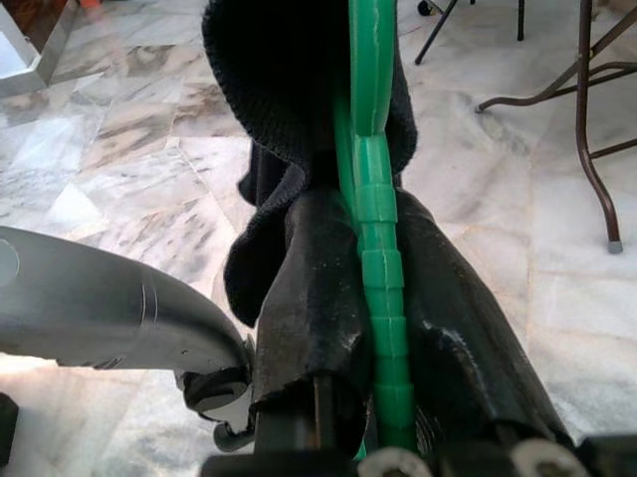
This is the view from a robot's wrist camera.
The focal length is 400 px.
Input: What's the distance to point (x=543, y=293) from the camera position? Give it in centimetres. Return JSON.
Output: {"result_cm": 87.7}
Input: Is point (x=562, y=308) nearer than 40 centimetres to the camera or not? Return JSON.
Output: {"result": false}
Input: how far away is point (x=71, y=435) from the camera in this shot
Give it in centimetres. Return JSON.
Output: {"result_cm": 81.5}
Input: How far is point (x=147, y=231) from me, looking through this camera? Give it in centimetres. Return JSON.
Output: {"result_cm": 114.9}
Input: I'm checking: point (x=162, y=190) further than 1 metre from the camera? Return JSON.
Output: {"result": true}
